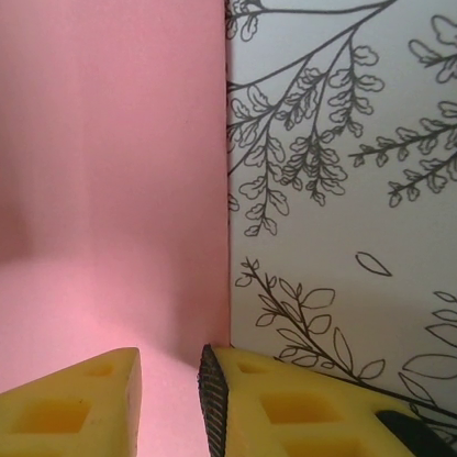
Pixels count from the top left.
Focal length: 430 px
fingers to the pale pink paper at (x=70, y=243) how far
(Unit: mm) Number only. 40
